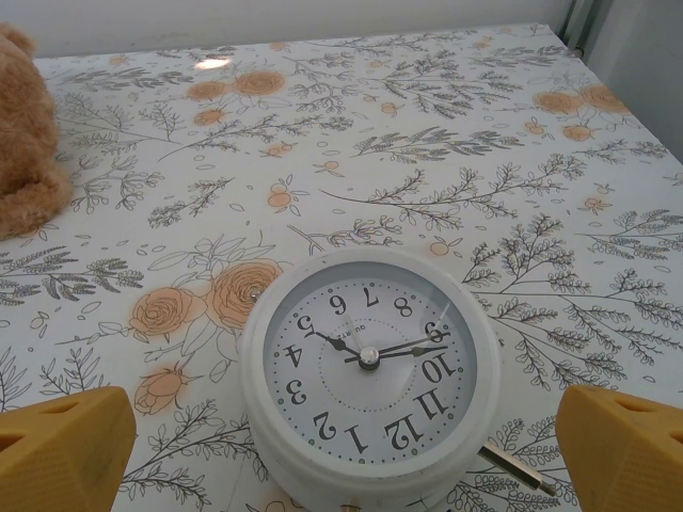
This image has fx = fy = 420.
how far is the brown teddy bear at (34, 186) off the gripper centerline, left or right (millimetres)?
171 mm to the left.
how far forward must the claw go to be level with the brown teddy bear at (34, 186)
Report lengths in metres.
0.154 m in the pointing direction.
